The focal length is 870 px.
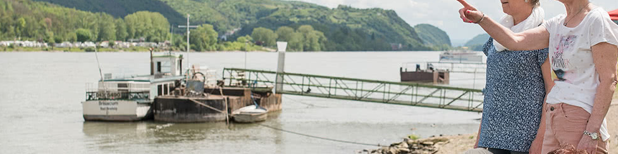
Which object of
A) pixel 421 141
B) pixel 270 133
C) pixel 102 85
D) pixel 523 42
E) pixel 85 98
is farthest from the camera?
pixel 85 98

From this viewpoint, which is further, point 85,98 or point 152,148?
point 85,98

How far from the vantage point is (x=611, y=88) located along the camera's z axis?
4.13 metres

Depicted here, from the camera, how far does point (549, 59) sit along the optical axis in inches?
176

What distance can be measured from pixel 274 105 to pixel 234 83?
121 inches

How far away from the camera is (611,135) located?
20370mm

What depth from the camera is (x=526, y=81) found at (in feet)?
15.3

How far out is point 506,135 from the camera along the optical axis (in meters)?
4.65

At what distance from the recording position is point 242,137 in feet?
132

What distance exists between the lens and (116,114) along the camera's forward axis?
48284 mm

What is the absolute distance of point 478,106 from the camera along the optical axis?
155 feet

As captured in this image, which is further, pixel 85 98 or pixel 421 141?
pixel 85 98

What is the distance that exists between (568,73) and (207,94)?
45.1 m

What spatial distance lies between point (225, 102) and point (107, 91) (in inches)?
283

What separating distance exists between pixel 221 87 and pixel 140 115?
6116 mm

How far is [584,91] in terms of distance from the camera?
4210mm

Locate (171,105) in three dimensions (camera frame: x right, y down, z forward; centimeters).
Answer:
(-745, 157, 4767)

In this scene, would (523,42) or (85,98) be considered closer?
(523,42)

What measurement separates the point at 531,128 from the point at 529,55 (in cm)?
39

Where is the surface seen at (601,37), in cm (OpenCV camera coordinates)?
(140, -19, 411)

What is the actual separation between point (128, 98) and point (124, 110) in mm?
1062

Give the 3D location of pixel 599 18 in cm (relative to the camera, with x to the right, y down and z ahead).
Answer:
(139, -28, 412)

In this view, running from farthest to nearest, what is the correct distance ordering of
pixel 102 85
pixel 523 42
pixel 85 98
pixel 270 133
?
pixel 85 98 → pixel 102 85 → pixel 270 133 → pixel 523 42
